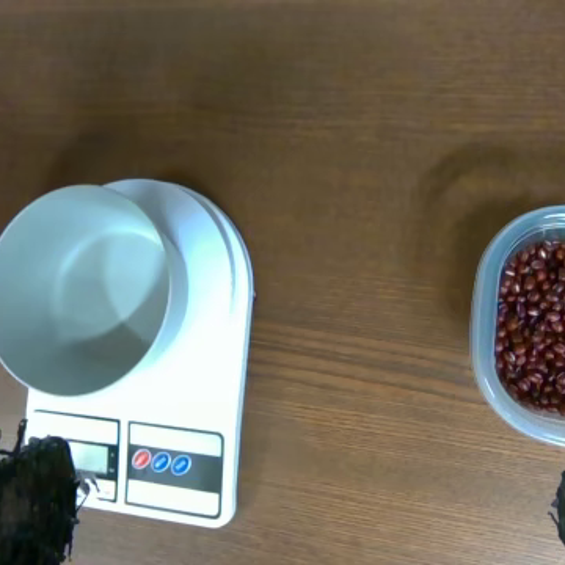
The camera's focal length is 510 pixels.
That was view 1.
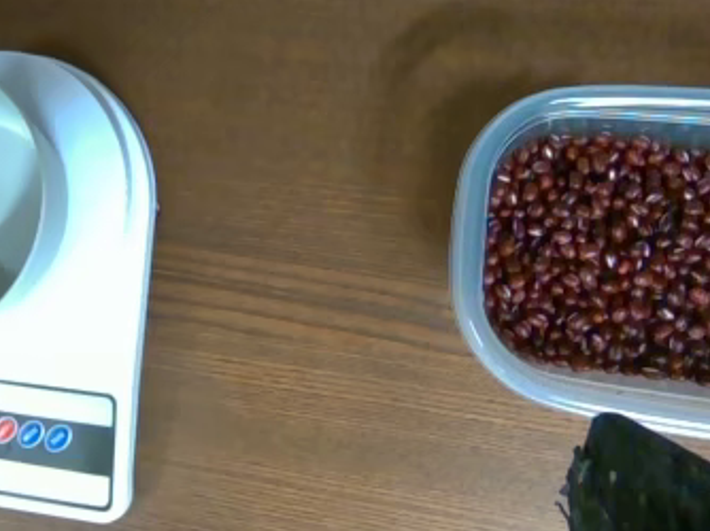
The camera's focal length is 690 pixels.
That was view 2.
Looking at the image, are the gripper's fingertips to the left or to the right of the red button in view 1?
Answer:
right
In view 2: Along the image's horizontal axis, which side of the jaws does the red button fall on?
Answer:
left
